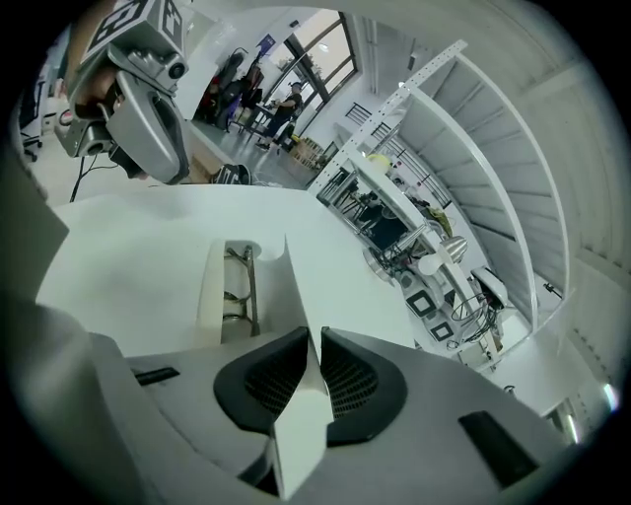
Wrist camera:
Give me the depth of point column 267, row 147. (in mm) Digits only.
2926
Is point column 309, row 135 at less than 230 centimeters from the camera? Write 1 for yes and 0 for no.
0
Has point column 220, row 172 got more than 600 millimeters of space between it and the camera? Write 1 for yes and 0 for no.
1
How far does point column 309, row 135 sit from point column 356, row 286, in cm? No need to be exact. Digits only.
641
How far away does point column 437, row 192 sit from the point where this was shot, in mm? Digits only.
4448
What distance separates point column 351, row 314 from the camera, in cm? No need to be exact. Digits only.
26
